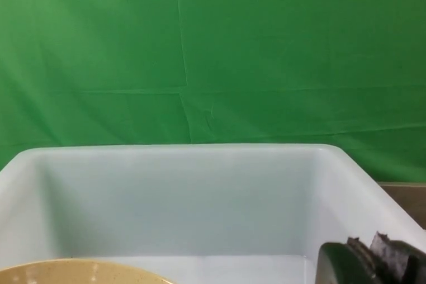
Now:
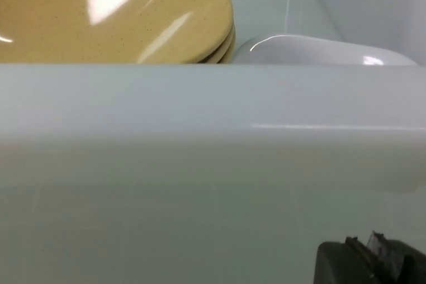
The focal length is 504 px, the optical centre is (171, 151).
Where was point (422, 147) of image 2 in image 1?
out of view
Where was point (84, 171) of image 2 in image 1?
out of view
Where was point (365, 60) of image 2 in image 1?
out of view
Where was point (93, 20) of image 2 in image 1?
out of view
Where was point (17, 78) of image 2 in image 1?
out of view
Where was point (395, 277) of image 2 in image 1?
on the gripper
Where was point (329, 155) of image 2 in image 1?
out of view
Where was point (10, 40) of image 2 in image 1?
out of view
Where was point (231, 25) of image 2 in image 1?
out of view
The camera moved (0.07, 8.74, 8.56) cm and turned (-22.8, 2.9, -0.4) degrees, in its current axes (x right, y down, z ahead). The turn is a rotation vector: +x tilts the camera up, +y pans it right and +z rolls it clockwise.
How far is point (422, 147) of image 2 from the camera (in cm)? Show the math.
Match in image 1: out of view, so can't triangulate
Depth ≈ 12.5 cm
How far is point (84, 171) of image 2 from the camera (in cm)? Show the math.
Match in image 1: out of view, so can't triangulate
Depth ≈ 13.2 cm
